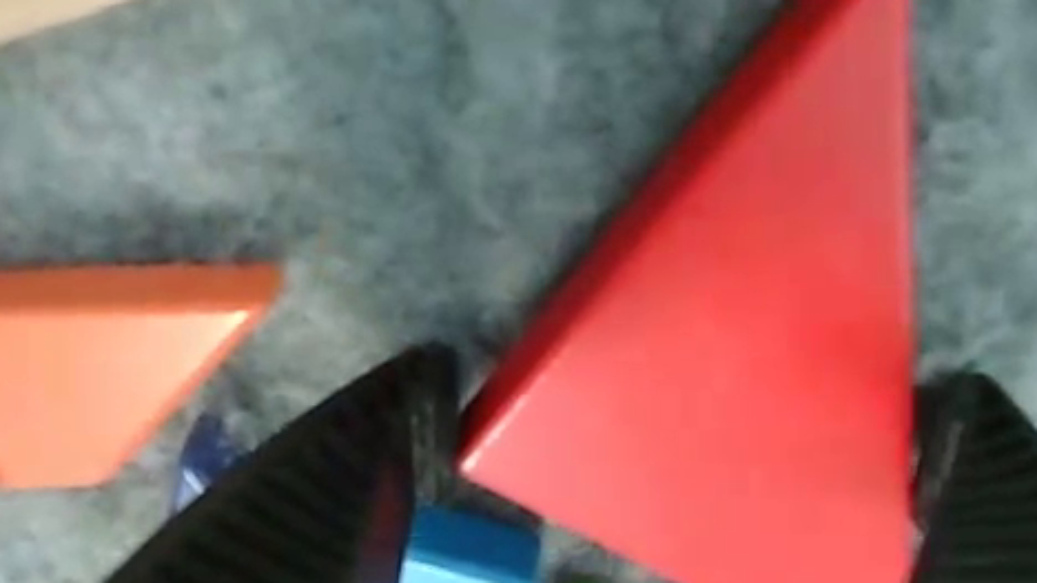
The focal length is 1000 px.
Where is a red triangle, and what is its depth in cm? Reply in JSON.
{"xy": [750, 293], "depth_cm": 9.8}
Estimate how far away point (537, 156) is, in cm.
10.4
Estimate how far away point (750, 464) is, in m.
0.108
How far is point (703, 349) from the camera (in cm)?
10.1
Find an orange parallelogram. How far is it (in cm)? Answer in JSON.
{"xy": [21, 373], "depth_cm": 10.9}
